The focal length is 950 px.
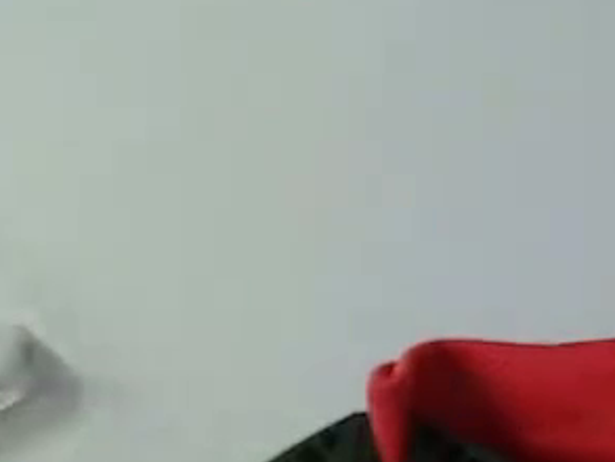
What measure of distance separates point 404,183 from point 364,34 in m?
0.084

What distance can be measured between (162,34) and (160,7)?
1.4 cm

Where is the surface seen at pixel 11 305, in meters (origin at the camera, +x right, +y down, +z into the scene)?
(-0.178, 0.046, 0.609)

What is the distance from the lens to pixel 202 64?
50.7 cm

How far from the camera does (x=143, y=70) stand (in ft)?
1.688

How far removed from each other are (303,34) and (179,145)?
0.096 m

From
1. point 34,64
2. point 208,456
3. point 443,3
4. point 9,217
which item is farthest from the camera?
point 208,456

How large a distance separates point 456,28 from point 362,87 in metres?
0.057

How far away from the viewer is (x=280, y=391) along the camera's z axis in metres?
0.611

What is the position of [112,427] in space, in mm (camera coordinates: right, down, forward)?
(-128, 130, 647)

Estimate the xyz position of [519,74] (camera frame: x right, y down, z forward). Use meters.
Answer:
(0.107, -0.080, 0.477)

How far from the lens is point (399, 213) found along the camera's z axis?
526mm

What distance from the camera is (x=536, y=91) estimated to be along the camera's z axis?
47.9cm

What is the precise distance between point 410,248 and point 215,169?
11.7cm

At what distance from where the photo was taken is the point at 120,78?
0.519 meters

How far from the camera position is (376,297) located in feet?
1.832

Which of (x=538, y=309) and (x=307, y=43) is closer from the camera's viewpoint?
(x=307, y=43)

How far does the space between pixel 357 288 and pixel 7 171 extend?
0.670 feet

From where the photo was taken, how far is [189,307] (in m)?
0.587

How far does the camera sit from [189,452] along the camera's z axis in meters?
0.651

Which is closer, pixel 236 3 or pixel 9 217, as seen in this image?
pixel 236 3

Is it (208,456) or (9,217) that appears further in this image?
(208,456)

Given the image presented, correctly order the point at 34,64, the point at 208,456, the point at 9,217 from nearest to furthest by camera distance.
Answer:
the point at 34,64 < the point at 9,217 < the point at 208,456
